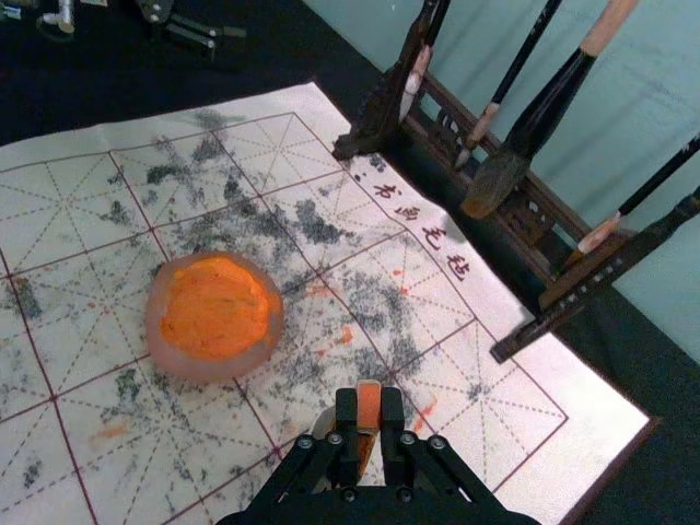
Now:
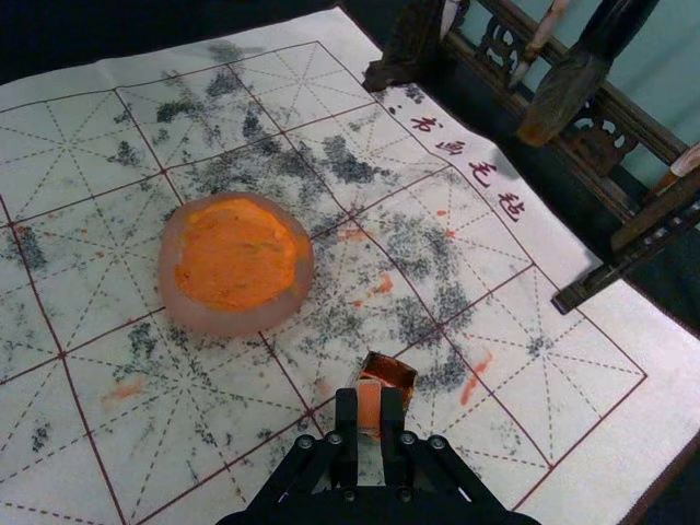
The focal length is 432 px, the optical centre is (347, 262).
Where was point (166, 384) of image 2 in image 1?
[149, 425]
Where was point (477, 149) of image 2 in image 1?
[430, 215]
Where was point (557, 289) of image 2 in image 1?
[495, 341]
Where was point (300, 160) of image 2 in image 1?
[274, 221]
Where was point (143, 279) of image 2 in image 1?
[130, 328]
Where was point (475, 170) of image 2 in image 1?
[427, 234]
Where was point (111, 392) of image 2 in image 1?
[98, 432]
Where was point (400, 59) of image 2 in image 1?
[365, 134]
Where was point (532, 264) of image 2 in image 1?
[474, 318]
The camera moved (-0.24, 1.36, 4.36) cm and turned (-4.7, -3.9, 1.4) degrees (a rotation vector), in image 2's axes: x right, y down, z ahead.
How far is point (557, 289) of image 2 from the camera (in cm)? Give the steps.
In image 1: (495, 341)
Lens distortion: small
Corrected for the turn = (495, 341) rotated by (4.7, 3.9, -1.4) degrees = (528, 302)
Shift in x = 528 - 557 = -29 px
Pixels from centre = 528 - 347 = 181 px
Depth = (focal length × move right - pixels from centre × move ahead) / shift = (432 × (-0.24) - 181 × 4.36) / (-29) = (-103.68 - 789.16) / (-29) = -892.84 / (-29) = 30.8 cm
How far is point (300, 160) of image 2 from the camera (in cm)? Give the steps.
In image 1: (274, 221)
Lens distortion: small
Corrected for the turn = (274, 221) rotated by (4.7, 3.9, -1.4) degrees = (302, 187)
Shift in y = 187 - 160 = 27 px
Pixels from centre = 187 - 262 = -75 px
Depth = (focal length × move down - pixels from centre × move ahead) / shift = (432 × 1.36 - (-75) × 4.36) / 27 = (587.52 - (-327)) / 27 = 914.52 / 27 = 33.9 cm
